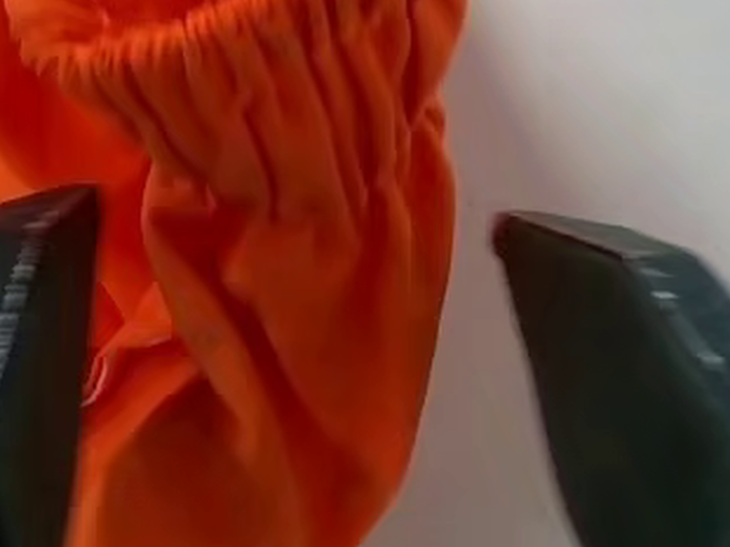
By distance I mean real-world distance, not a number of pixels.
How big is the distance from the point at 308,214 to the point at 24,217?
0.027 metres

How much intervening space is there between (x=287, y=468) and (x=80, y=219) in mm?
44

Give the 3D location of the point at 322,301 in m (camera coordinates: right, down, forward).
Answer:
(-0.005, 0.003, 0.100)

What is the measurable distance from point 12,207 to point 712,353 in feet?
0.186

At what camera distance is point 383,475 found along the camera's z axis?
0.116 metres

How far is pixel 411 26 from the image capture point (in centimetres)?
7.9

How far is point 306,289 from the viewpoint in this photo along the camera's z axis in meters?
0.098

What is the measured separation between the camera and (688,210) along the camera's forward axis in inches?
6.80

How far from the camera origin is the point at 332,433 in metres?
0.111

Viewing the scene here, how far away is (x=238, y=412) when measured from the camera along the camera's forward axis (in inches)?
4.18

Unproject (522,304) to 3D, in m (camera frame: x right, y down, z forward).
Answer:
(0.015, 0.003, 0.096)

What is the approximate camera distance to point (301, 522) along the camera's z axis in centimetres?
11.6

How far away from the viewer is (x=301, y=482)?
0.114 m

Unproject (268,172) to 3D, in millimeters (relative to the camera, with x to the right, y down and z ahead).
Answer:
(-9, -9, 83)

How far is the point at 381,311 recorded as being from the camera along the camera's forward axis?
0.349 feet
